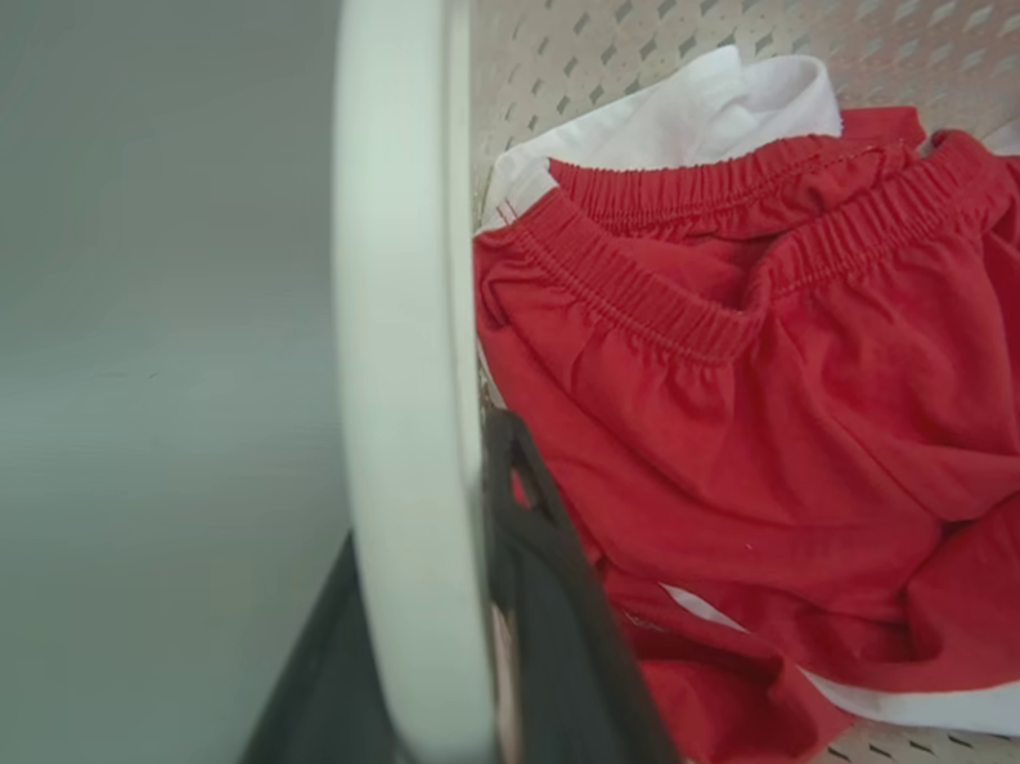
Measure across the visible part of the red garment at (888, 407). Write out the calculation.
Physical size ≈ 16.3 cm
Edge pixels: (840, 139), (946, 725)
Apparent size = √((946 - 840)² + (725 - 139)²) = 596 px
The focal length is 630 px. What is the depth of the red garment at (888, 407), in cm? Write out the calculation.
Distance from the camera = focal length · physical size / apparent size = 630 · 16.3 / 596 = 17.2 cm
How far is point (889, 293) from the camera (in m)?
0.167
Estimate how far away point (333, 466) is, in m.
0.216
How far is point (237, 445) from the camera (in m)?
0.214
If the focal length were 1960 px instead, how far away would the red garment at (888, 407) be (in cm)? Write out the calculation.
Distance from the camera = focal length · physical size / apparent size = 1960 · 16.3 / 596 = 53.6 cm
